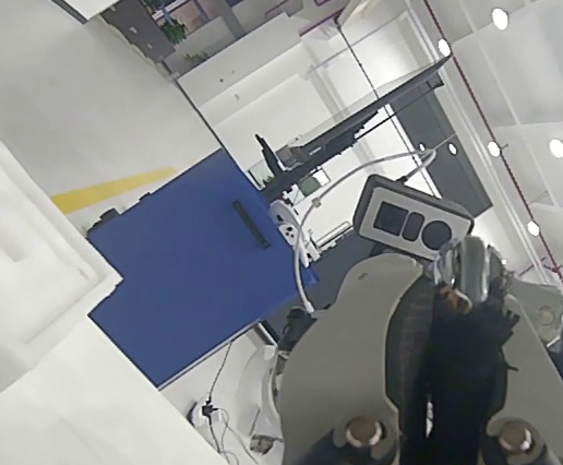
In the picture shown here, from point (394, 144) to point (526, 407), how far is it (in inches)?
310.76

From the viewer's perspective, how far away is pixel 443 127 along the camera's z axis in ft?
25.281

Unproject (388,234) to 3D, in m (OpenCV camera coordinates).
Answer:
(0.060, 0.000, 0.297)

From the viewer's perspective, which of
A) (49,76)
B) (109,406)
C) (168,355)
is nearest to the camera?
(109,406)

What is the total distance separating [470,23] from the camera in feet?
22.951

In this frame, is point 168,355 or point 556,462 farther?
point 168,355

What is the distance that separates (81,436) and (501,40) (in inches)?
280.72

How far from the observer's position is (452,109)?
7.924 metres

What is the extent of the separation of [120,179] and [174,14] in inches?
176.64

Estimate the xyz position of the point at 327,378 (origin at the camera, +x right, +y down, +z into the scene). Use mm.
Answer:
(8, 28, 98)

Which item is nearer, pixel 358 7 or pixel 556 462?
pixel 556 462

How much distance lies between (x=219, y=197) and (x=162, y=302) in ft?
1.000

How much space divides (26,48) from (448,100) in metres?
5.728

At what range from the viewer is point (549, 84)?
5.884 m

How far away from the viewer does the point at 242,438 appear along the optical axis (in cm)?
259.4

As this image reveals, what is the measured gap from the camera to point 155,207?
4.701 feet

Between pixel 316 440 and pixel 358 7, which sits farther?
pixel 358 7

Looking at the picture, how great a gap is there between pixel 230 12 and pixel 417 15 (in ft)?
8.704

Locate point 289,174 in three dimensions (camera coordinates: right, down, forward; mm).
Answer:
(48, -302, 2879)

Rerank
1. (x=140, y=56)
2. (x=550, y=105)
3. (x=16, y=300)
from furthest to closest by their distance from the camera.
(x=140, y=56)
(x=550, y=105)
(x=16, y=300)

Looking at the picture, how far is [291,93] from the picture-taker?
8.044 metres

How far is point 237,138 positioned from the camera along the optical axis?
7988 millimetres

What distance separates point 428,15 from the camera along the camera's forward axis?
7.890 m
